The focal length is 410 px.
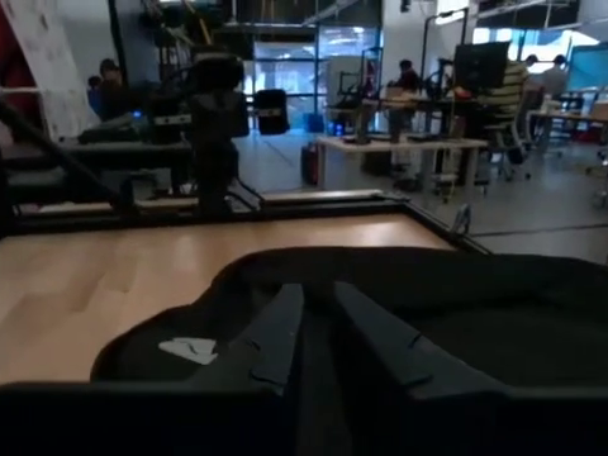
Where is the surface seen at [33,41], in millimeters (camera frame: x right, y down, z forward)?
(-1491, -1031, 2153)

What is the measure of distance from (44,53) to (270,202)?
220.9 centimetres

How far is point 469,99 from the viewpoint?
163.43 inches

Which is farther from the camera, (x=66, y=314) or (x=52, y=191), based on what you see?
(x=52, y=191)

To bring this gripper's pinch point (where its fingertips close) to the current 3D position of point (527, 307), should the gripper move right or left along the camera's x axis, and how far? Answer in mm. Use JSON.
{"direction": "right", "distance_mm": 242}

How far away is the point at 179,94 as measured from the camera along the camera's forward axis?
0.549 m

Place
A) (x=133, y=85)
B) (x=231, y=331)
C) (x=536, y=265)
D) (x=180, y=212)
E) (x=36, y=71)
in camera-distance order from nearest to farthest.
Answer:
1. (x=231, y=331)
2. (x=536, y=265)
3. (x=180, y=212)
4. (x=133, y=85)
5. (x=36, y=71)

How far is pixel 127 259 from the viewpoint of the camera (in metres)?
0.577

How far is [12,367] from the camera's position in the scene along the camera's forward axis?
35.1cm

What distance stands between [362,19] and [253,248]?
5.672 metres

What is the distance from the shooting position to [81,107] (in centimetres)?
252.5

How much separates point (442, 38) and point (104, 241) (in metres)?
5.965

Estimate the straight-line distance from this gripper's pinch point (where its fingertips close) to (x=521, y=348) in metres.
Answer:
0.365

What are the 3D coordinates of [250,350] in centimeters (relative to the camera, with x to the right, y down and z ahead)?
(-0.9, 2.0, 6.8)

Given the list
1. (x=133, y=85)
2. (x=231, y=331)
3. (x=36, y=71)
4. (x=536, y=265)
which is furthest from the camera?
(x=36, y=71)

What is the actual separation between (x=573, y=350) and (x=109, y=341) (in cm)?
44.4

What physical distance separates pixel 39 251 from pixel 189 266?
0.240 metres

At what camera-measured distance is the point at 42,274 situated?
0.520 m

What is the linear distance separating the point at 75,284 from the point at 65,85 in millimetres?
2388

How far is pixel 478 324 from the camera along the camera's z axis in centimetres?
43.6

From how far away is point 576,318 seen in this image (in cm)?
44.9

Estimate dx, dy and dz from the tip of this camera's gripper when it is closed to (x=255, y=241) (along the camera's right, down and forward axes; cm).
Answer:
(-8.1, 0.2, 54.6)

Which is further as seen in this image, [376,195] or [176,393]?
[376,195]

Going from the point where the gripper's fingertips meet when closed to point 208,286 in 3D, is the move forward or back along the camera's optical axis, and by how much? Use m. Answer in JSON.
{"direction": "forward", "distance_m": 0.396}

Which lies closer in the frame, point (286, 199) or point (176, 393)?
point (176, 393)

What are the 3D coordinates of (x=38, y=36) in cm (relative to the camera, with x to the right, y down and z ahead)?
(-150.1, -108.6, 221.1)

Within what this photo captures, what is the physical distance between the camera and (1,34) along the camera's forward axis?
200.8 cm
